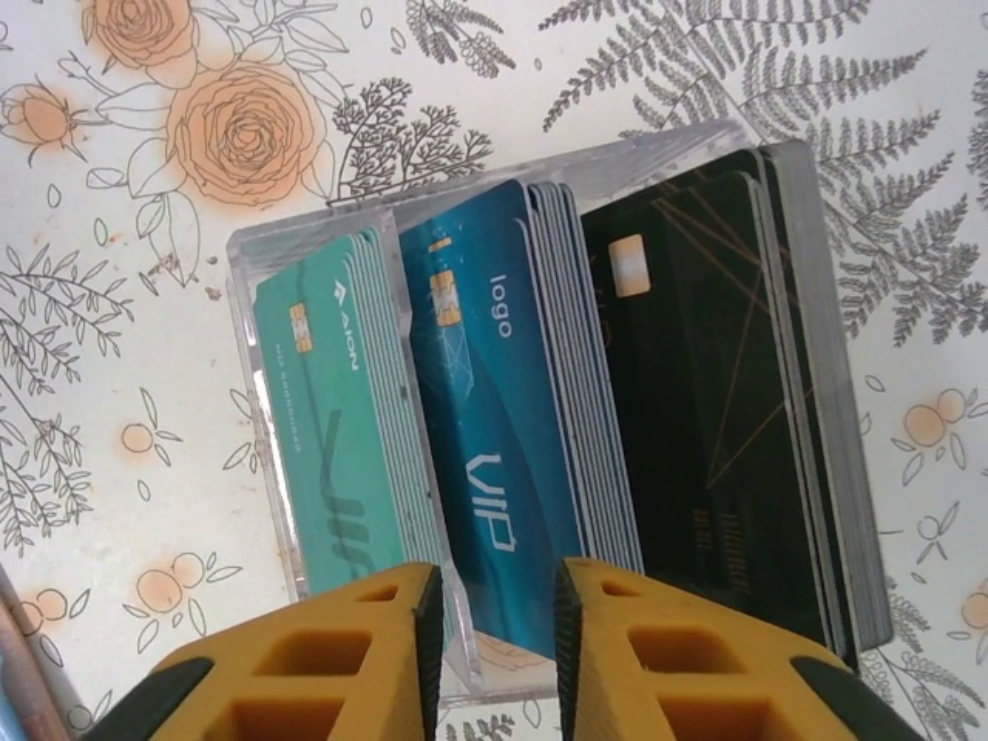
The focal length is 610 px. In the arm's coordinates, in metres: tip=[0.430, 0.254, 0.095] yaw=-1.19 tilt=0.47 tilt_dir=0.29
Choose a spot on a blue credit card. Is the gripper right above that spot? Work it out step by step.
Blue credit card: pixel (479, 340)
Spot straight below the gripper: (491, 539)
Gap right in the picture ≈ -0.002 m
Gap up in the picture ≈ 0.040 m
Picture right, in the arm's axes = (cos(yaw), sin(yaw)) = (cos(-1.19), sin(-1.19)) = (0.372, -0.928)
Picture up, in the arm's axes = (-sin(yaw), cos(yaw)) = (0.928, 0.372)
Move = gap right × picture right + gap up × picture up = -0.002 × (0.372, -0.928) + 0.040 × (0.928, 0.372) = (0.036, 0.017) m
New position = tip + move = (0.430, 0.254) + (0.036, 0.017) = (0.466, 0.271) m
Length of the move = √(0.036² + 0.017²) = 0.040 m
Lined up (within 0.02 m)? 0.040 ≥ 0.02, so no
